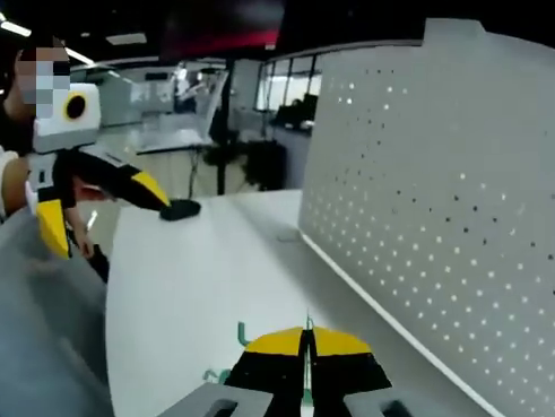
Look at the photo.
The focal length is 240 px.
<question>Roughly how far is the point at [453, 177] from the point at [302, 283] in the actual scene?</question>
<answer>0.272m.</answer>
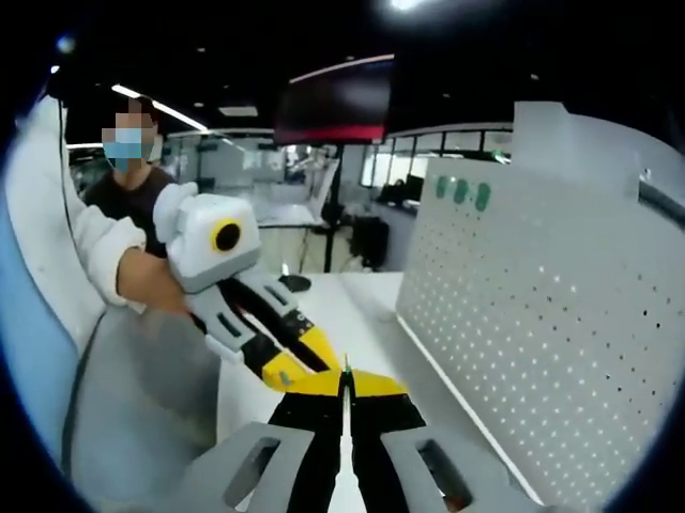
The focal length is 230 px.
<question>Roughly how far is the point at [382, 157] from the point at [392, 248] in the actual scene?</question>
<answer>3.302m.</answer>
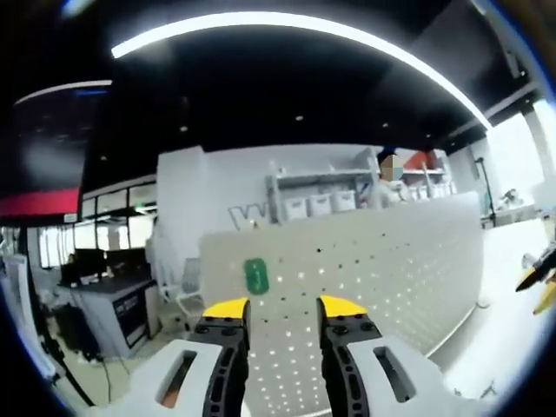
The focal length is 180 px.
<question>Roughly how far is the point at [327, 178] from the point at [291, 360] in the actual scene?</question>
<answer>2.534m.</answer>
